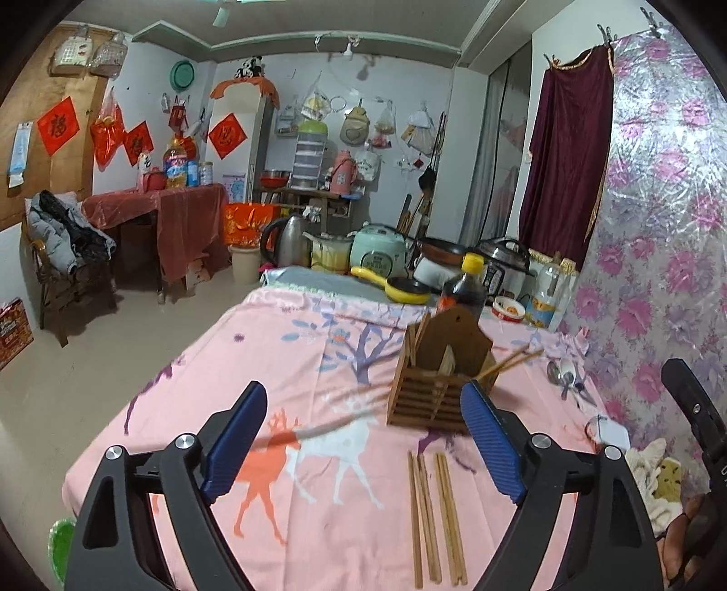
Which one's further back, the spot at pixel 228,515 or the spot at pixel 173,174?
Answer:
The spot at pixel 173,174
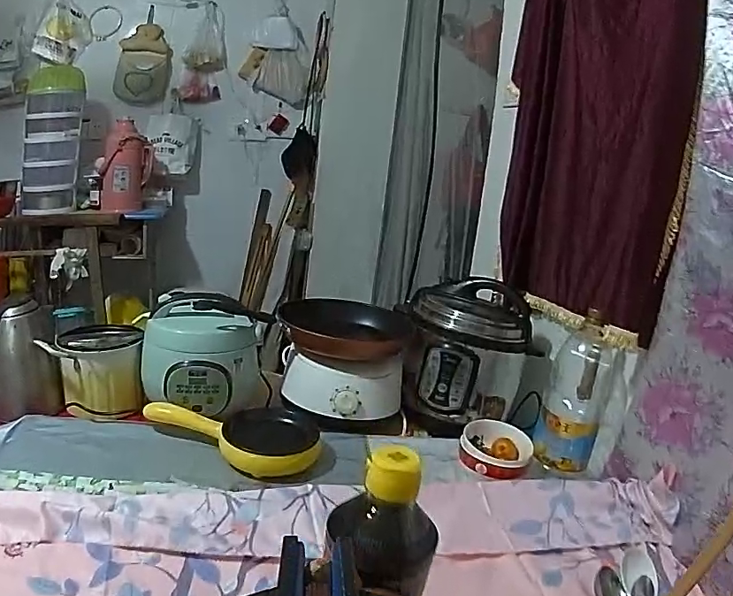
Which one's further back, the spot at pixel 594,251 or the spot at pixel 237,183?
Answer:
The spot at pixel 237,183
